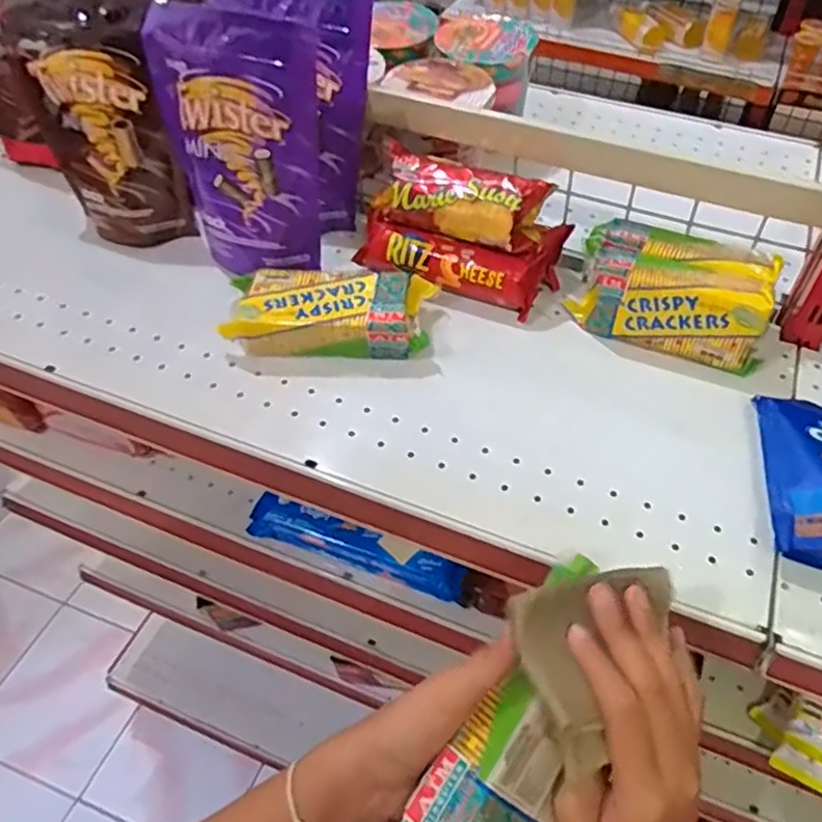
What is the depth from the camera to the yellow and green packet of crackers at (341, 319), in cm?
55.2
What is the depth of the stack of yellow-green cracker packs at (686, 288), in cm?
56.3
